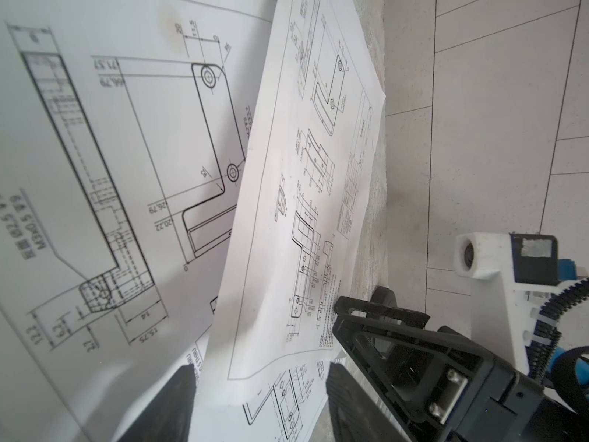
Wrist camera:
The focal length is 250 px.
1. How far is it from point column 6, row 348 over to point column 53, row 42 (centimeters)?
7.7 centimeters.
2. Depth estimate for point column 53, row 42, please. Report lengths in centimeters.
6.0 centimeters.
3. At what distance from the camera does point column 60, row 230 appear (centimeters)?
6.3 centimeters.
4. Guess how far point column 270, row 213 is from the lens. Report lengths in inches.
5.1 inches.
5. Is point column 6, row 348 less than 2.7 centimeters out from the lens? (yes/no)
No.
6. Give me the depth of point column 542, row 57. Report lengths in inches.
13.0 inches.
